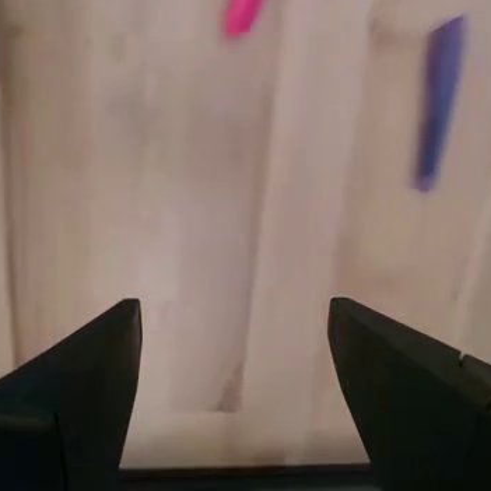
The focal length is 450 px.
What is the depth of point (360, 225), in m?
0.262
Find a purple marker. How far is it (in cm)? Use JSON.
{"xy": [448, 37], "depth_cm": 23.0}
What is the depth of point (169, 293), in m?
0.264
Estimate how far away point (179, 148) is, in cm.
23.9
